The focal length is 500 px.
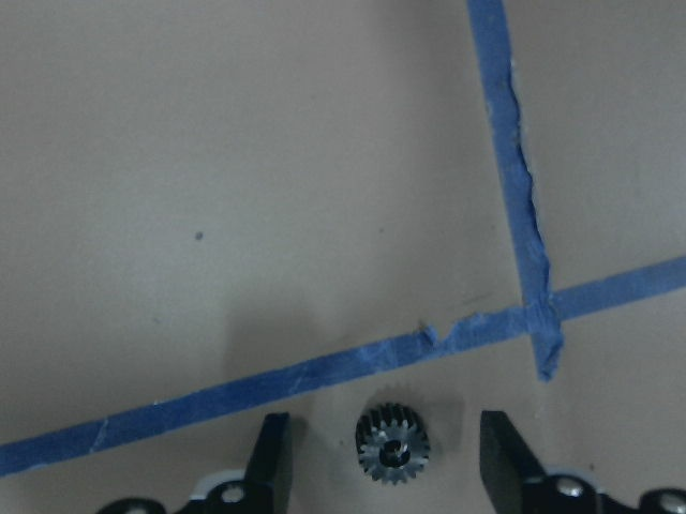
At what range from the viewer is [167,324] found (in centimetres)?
14.7

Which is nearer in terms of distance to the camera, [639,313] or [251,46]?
[251,46]

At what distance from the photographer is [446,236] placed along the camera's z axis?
0.15 meters

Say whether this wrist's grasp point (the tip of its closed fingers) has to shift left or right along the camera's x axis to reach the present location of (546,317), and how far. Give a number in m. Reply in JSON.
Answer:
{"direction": "right", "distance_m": 0.049}

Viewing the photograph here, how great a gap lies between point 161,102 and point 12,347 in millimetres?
84

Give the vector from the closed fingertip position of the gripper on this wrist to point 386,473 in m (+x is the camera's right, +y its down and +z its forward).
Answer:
(0.000, 0.007, -0.011)

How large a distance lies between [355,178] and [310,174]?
13 millimetres

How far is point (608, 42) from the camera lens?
0.459ft

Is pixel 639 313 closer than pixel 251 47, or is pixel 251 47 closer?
pixel 251 47

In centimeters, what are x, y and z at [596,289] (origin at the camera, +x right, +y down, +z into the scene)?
(7.7, 0.9, 15.3)

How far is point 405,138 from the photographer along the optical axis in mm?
141

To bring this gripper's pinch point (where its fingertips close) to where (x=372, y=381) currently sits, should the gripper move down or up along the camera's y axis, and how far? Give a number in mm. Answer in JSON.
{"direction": "up", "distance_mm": 19}

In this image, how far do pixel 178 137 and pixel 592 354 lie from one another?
0.463 feet

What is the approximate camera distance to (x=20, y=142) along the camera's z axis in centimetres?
13.5

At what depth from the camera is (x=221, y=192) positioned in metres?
0.14

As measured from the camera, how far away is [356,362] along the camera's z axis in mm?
153

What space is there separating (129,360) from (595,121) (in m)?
0.15

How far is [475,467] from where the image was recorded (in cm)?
16.2

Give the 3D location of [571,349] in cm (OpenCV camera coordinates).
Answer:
(7.1, 2.9, 15.6)

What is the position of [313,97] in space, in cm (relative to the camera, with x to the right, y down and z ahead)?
(-0.9, -4.5, 13.8)

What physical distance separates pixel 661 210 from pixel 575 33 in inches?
2.31

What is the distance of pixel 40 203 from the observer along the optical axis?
0.14 metres

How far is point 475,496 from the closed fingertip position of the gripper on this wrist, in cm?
3.7

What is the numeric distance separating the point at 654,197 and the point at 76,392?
183 millimetres
